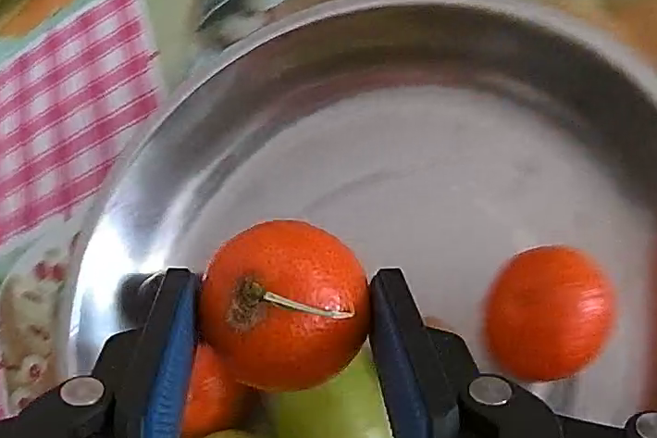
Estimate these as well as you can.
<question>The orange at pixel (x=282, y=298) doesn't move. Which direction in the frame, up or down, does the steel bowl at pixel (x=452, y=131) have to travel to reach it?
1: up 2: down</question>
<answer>2: down</answer>
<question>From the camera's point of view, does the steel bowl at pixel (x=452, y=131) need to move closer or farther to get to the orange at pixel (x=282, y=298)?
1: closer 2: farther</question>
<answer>1: closer</answer>
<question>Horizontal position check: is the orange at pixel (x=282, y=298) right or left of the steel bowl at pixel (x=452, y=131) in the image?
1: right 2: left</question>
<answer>2: left</answer>
